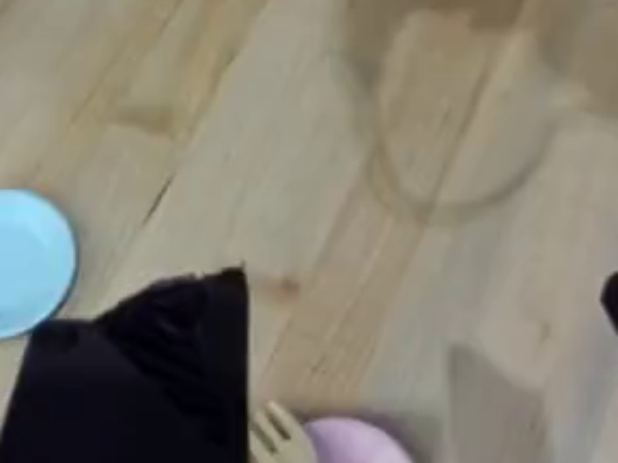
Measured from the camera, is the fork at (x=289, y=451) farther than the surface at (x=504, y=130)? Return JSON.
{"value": false}
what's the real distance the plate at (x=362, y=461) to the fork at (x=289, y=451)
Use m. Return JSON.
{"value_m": 0.036}
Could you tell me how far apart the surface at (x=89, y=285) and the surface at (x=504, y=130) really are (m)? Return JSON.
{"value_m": 0.241}
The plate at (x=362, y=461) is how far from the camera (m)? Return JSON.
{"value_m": 0.372}
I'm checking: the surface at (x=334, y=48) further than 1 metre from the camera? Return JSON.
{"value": false}
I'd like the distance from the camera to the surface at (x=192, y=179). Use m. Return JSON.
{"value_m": 0.423}
